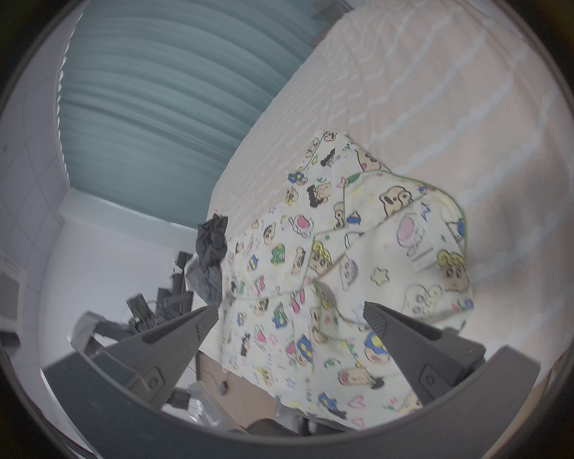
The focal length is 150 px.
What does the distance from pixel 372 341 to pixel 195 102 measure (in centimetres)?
179.7

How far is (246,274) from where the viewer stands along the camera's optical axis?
0.42 meters

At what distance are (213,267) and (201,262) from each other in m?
0.07

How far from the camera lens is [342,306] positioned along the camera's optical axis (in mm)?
185

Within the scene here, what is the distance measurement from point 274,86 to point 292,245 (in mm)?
1484

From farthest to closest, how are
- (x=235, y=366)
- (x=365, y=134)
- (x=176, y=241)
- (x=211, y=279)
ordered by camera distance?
(x=176, y=241) > (x=211, y=279) > (x=235, y=366) > (x=365, y=134)

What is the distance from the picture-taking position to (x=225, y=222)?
739 mm

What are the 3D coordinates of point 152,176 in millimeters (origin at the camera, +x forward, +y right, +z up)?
(1510, -1685, 667)

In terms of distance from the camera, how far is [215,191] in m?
1.38

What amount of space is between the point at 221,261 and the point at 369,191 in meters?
0.64

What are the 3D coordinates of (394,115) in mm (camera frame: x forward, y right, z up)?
(188, 179, 189)

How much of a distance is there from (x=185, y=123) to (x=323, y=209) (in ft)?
5.54

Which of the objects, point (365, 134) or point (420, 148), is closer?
point (420, 148)

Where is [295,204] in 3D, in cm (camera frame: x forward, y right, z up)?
(32.7, 1.9, 5.3)

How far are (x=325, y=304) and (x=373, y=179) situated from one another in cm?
17.9

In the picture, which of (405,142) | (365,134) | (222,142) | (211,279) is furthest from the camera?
(222,142)

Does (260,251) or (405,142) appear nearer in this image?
(405,142)

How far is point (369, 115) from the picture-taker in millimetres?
226

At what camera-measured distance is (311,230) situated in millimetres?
281

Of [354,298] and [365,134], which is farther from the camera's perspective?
[365,134]

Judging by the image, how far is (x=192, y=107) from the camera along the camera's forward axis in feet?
3.44

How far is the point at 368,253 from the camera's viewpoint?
0.594 feet

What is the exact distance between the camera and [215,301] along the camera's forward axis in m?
0.52
